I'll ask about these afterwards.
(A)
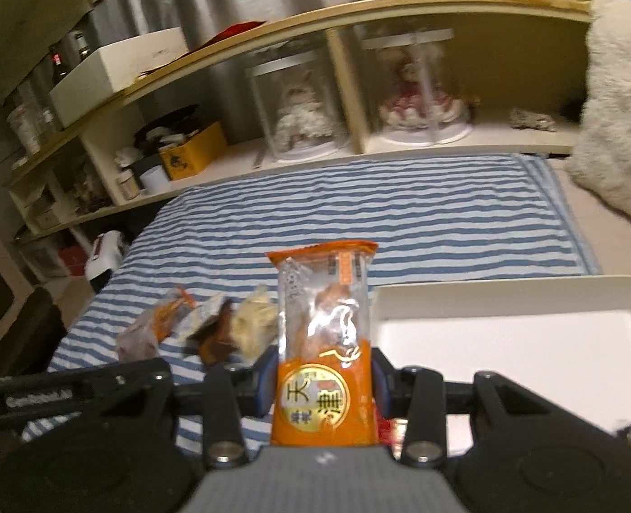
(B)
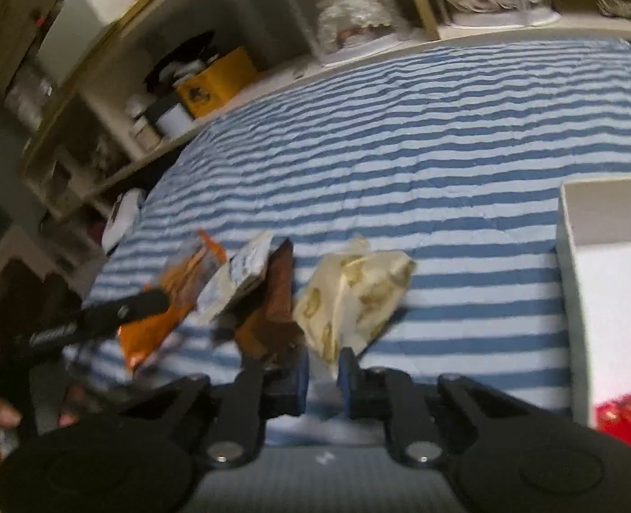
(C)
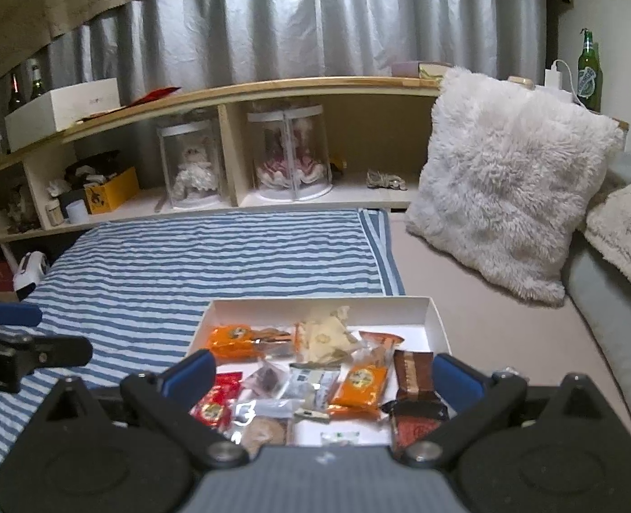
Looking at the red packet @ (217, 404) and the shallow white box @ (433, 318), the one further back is the shallow white box.
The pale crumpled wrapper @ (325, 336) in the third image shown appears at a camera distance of 42.8 cm.
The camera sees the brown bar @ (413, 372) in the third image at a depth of 38.9 cm.
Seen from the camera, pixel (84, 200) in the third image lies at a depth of 86.5 cm.
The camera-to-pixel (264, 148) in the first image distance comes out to 81.1 cm.
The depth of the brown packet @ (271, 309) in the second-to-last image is 20.4 cm.
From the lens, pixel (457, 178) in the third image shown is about 55.6 cm away.
